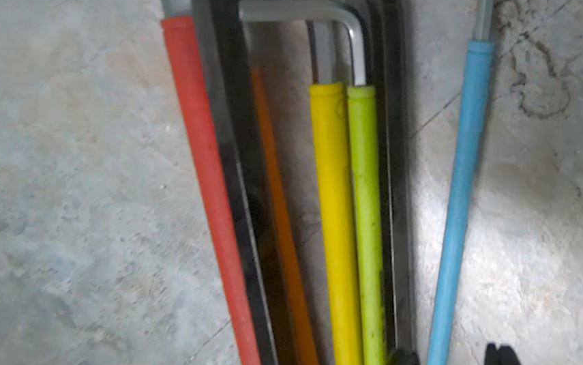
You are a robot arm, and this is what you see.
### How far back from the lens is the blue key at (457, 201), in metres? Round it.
0.12

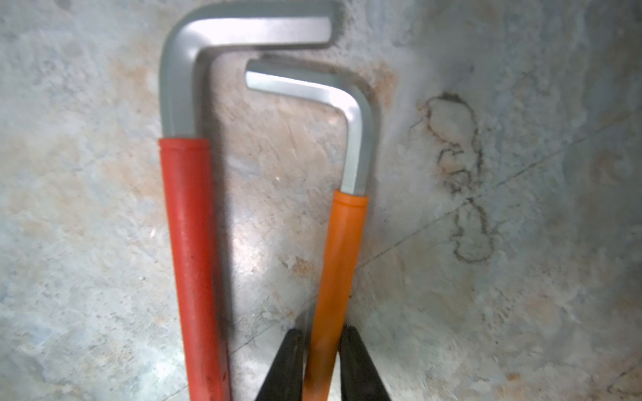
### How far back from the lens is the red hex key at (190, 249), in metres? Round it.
0.07

